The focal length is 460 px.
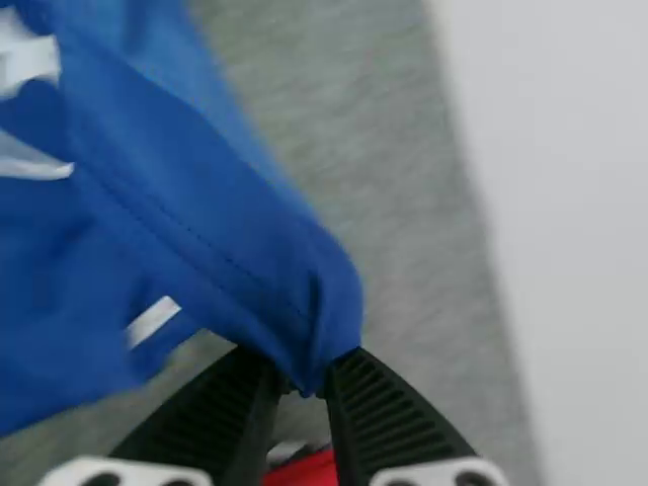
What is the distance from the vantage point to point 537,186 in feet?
1.148

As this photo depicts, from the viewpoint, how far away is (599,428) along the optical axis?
42.7cm

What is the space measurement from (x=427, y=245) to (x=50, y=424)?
0.257m

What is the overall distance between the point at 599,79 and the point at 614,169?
0.061 metres

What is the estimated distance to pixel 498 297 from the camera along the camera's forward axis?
0.421m

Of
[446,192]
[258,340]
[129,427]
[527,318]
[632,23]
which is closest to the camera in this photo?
[258,340]

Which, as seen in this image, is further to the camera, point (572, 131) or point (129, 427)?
point (572, 131)

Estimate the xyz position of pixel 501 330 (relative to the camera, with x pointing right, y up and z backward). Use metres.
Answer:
(0.158, -0.082, -0.432)

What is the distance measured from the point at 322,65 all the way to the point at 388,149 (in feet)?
0.237

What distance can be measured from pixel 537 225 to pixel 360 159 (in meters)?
0.167

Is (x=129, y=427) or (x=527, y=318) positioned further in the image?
(x=527, y=318)

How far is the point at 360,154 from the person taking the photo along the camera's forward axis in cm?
29.2

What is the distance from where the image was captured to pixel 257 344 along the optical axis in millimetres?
122

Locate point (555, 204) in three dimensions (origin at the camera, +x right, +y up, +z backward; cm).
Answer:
(16.8, 3.0, -34.7)

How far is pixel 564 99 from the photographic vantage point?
30.8cm

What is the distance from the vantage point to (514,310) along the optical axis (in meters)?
0.425

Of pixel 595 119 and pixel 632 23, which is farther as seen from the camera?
pixel 595 119

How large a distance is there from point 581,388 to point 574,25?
0.309 meters

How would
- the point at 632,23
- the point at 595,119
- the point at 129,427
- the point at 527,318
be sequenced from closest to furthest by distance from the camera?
1. the point at 129,427
2. the point at 632,23
3. the point at 595,119
4. the point at 527,318

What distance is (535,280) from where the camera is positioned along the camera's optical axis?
394 millimetres

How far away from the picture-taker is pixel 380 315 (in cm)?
32.3

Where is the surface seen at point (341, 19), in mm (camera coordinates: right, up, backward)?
(4, 132, -269)

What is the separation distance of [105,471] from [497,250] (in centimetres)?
37.9
